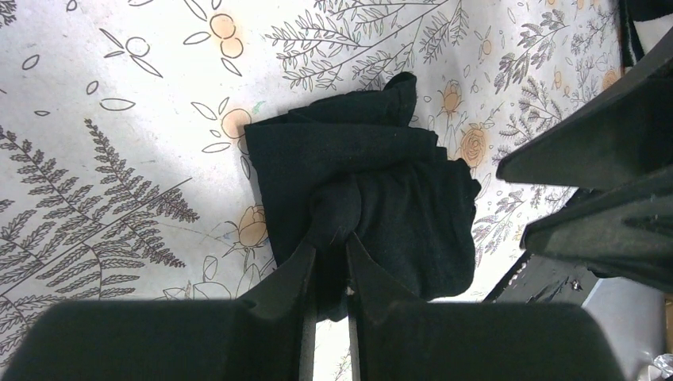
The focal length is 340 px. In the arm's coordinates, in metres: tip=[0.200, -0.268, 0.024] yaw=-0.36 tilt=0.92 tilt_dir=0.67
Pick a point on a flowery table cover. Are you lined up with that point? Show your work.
Flowery table cover: pixel (139, 78)
Where the gripper would land if lowered vertically: (312, 229)
Offset right in the picture ≈ -0.069 m
Offset up in the picture ≈ 0.062 m
Picture right, in the arm's axes = (cos(yaw), sin(yaw)) = (cos(-0.36), sin(-0.36)) = (0.936, -0.352)
Picture up, in the arm's axes = (-sin(yaw), cos(yaw)) = (0.352, 0.936)
Move = offset right × picture right + offset up × picture up = -0.069 × (0.936, -0.352) + 0.062 × (0.352, 0.936) = (-0.043, 0.082) m
Target = tip + move = (0.200, -0.268) + (-0.043, 0.082) = (0.157, -0.186) m
Distance to move = √((-0.043)² + 0.082²) = 0.093 m
Lined up (within 0.02 m)? 0.093 ≥ 0.02, so no
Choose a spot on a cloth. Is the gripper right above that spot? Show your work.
Cloth: pixel (356, 174)
Where the gripper would land if lowered vertically: (312, 229)
Offset right in the picture ≈ 0.010 m
Offset up in the picture ≈ 0.027 m
Picture right, in the arm's axes = (cos(yaw), sin(yaw)) = (cos(-0.36), sin(-0.36)) = (0.936, -0.352)
Picture up, in the arm's axes = (-sin(yaw), cos(yaw)) = (0.352, 0.936)
Move = offset right × picture right + offset up × picture up = 0.010 × (0.936, -0.352) + 0.027 × (0.352, 0.936) = (0.019, 0.022) m
Target = tip + move = (0.200, -0.268) + (0.019, 0.022) = (0.219, -0.246) m
Distance to move = √(0.019² + 0.022²) = 0.029 m
Lined up (within 0.02 m)? 0.029 ≥ 0.02, so no
